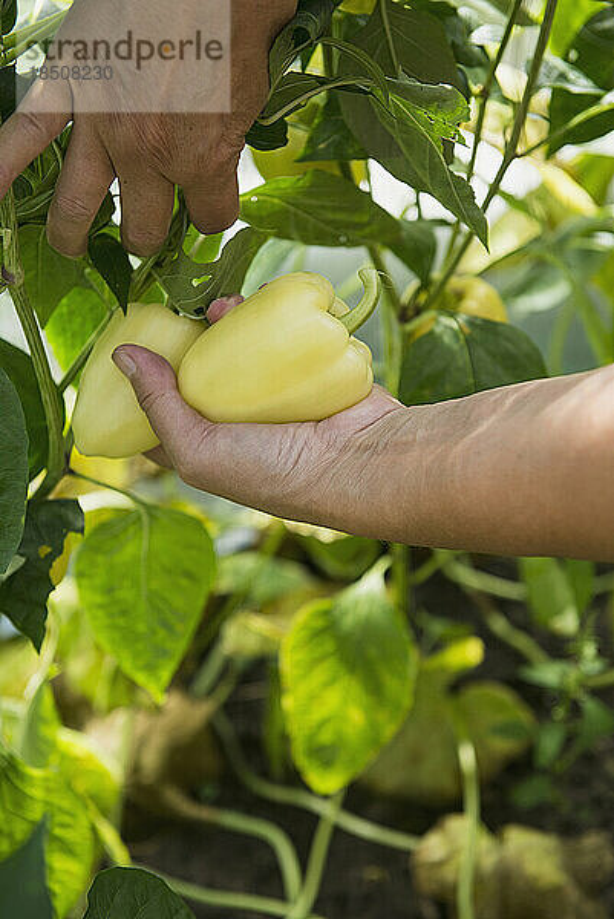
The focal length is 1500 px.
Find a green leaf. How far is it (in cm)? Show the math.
Location: (345, 682)
Edges: (323, 792), (375, 565)
Apparent span = √((375 - 323)² + (792 - 565)²) = 233 px
Physical span ≈ 14.9 cm
Distance = focal length · physical span / apparent span = 1500 · 14.9 / 233 = 95.9 cm
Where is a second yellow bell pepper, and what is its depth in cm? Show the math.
Location: (282, 354)
Edges: (182, 394), (374, 308)
Apparent span = √((374 - 182)² + (394 - 308)²) = 210 px
Physical span ≈ 9.2 cm
Distance = focal length · physical span / apparent span = 1500 · 9.2 / 210 = 65.7 cm
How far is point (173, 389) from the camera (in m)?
0.664
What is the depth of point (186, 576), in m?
0.811
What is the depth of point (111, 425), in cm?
68.7
